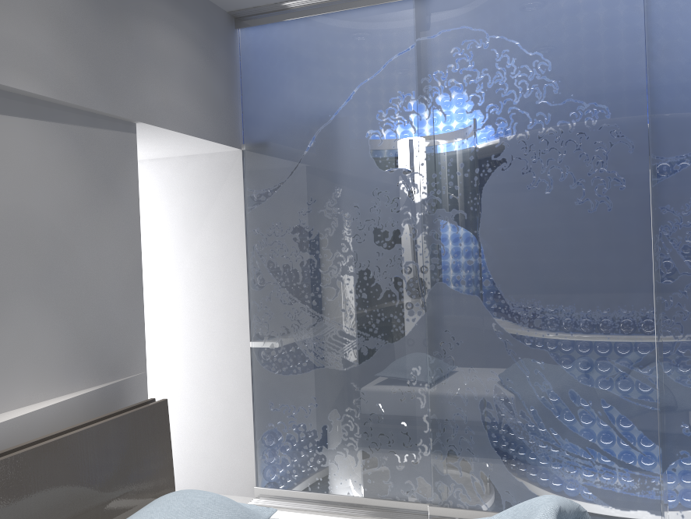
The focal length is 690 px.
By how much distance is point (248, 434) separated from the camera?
3970mm

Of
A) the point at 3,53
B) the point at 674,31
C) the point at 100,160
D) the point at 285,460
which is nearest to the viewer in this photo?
the point at 3,53

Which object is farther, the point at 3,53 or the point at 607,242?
the point at 607,242

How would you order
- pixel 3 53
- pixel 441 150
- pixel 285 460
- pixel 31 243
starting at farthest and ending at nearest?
pixel 285 460
pixel 441 150
pixel 31 243
pixel 3 53

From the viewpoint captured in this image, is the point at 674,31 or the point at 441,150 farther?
the point at 441,150

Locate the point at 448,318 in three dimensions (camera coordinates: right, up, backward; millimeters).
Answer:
(520, -297, -3502)

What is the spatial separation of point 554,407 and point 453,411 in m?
0.49

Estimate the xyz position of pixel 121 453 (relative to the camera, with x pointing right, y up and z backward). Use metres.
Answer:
(-0.83, -0.72, -2.53)

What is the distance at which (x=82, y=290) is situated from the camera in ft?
8.83

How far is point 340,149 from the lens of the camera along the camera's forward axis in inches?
146

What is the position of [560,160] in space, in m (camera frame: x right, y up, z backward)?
(1.02, 0.47, -3.30)

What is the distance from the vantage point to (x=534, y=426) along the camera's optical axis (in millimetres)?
3371

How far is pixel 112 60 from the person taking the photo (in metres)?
2.84

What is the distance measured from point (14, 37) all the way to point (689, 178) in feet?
9.15

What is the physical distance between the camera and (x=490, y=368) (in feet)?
11.3

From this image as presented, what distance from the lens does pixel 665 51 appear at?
10.2 ft

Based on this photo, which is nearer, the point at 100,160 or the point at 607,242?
the point at 100,160

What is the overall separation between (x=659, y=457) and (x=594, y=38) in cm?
195

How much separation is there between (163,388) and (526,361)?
84.8 inches

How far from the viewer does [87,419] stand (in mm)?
2619

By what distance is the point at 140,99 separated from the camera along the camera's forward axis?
302 centimetres

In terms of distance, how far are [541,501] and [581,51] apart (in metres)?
2.09

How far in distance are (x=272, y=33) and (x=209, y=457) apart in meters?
2.47
